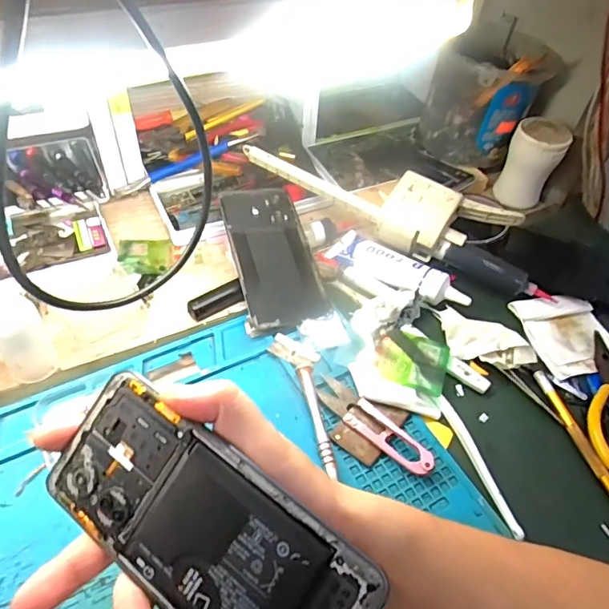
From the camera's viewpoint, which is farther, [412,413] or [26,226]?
[26,226]

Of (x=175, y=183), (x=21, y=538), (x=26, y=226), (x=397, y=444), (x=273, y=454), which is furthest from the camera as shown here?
(x=175, y=183)

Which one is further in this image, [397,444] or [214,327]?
[214,327]

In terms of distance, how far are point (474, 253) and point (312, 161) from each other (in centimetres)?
21.2

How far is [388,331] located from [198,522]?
24.5 centimetres

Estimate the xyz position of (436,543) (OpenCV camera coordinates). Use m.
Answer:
(0.066, 0.120, 0.255)

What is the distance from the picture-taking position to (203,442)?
0.23 meters

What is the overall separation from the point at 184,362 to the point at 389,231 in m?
0.22

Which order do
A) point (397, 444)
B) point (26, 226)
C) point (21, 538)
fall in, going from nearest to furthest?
point (21, 538), point (397, 444), point (26, 226)

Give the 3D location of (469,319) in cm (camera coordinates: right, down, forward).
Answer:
(14.0, 1.3, 43.2)

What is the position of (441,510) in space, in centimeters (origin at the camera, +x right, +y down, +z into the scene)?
(9.1, 13.8, 34.0)

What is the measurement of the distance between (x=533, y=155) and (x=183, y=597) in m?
0.50

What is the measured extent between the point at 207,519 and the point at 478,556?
0.14 metres

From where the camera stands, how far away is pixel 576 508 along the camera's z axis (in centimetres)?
34.8

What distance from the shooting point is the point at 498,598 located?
255mm

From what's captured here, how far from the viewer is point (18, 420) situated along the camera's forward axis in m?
0.36

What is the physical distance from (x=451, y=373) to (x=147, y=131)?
417 millimetres

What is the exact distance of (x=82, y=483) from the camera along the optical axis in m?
0.24

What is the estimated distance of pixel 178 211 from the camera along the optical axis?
0.52 metres

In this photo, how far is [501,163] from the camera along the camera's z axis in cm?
57.0

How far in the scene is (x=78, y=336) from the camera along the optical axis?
0.41 metres

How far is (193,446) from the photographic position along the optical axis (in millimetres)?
233

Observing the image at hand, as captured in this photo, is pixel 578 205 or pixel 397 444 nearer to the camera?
pixel 397 444
